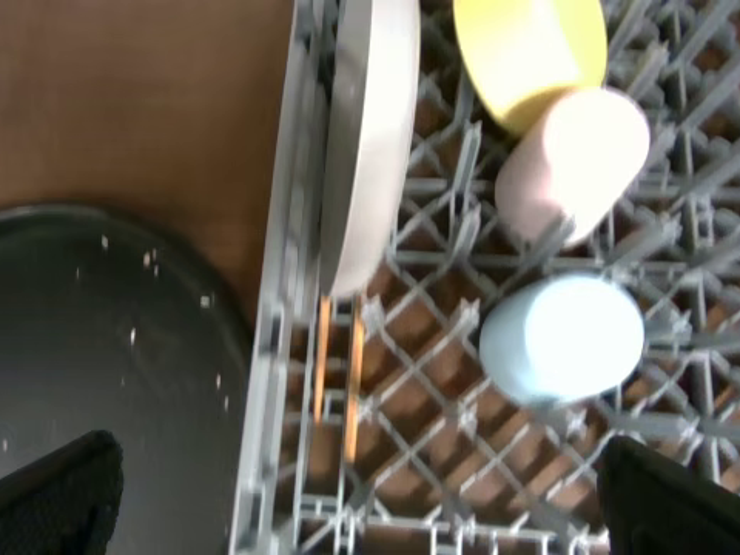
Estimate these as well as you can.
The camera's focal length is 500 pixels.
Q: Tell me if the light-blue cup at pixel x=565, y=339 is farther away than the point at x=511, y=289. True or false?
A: false
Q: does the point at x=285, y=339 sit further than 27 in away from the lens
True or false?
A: false
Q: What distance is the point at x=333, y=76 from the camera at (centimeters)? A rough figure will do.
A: roughly 34 cm
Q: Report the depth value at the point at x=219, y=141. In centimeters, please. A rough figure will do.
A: roughly 41 cm
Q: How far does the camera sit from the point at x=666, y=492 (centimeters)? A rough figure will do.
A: roughly 8 cm
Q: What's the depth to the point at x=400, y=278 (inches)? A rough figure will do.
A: roughly 14 in
